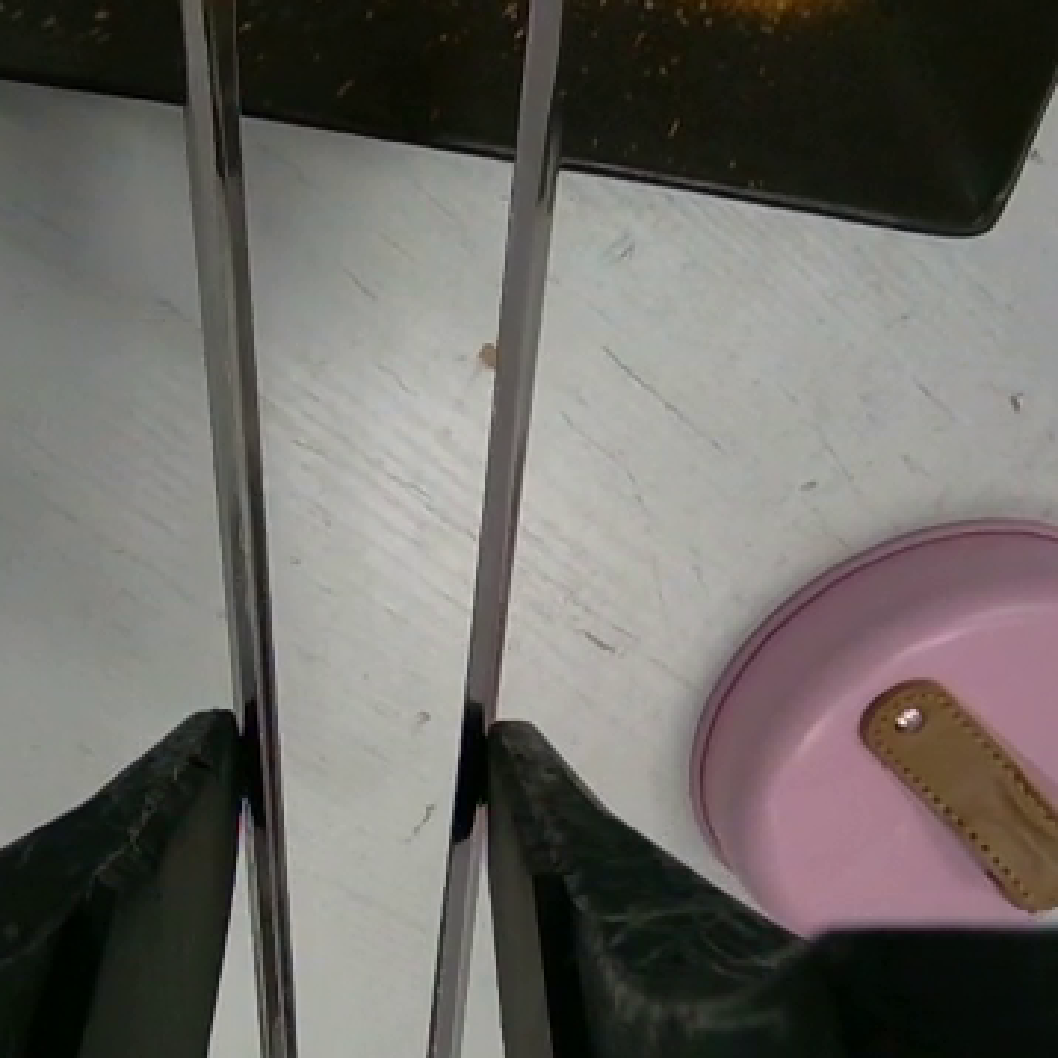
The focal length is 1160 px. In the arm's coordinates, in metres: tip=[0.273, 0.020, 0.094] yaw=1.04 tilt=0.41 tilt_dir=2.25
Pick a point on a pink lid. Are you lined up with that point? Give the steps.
Pink lid: pixel (1021, 616)
Where the gripper would land: (313, 492)
Offset right in the picture ≈ 0.137 m
Offset up in the picture ≈ -0.024 m
Picture right, in the arm's axes = (cos(yaw), sin(yaw)) = (cos(1.04), sin(1.04)) = (0.506, 0.862)
Picture up, in the arm's axes = (-sin(yaw), cos(yaw)) = (-0.862, 0.506)
Move = offset right × picture right + offset up × picture up = 0.137 × (0.506, 0.862) + (-0.024) × (-0.862, 0.506) = (0.090, 0.106) m
New position = tip + move = (0.273, 0.020) + (0.090, 0.106) = (0.363, 0.126) m
Length of the move = √(0.090² + 0.106²) = 0.139 m
Lined up (within 0.02 m)? 0.139 ≥ 0.02, so no
